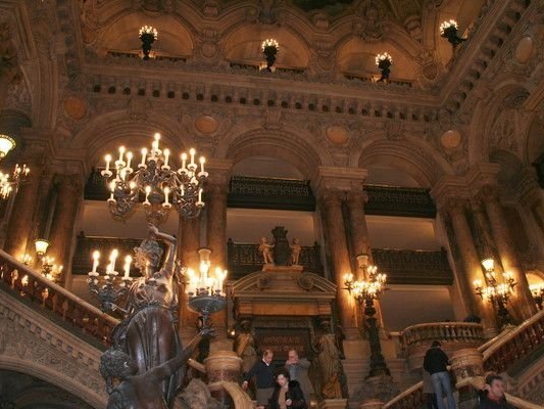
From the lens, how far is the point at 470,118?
1632 centimetres

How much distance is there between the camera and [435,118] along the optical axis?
56.7 feet

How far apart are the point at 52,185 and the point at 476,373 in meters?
11.3

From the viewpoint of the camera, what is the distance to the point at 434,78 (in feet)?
58.9

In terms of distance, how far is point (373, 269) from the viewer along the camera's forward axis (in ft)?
43.5

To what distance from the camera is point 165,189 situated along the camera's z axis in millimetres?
7189

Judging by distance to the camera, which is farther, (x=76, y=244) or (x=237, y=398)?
(x=76, y=244)

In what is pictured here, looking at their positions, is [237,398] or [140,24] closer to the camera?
[237,398]

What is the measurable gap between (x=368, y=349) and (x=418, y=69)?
34.1ft

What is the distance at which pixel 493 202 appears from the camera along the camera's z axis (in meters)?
15.4

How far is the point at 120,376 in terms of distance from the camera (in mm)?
3364

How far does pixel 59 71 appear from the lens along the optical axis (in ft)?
45.9

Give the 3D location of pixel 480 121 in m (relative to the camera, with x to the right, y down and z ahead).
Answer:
(6.41, -2.56, 16.06)

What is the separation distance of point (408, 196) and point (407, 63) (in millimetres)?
5181

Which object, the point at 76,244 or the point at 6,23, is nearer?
the point at 6,23

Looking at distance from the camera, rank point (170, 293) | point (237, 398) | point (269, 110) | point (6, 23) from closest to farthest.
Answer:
1. point (170, 293)
2. point (237, 398)
3. point (6, 23)
4. point (269, 110)

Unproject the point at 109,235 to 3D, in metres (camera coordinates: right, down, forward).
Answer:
(-5.18, 0.99, 16.66)

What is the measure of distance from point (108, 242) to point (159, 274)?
37.0ft

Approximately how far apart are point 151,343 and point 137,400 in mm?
455

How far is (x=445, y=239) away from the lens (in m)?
16.4

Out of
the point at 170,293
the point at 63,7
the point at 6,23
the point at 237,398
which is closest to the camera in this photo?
the point at 170,293

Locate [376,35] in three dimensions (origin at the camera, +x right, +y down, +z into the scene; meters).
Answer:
(3.76, -6.11, 18.86)

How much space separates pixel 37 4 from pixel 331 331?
32.9 feet
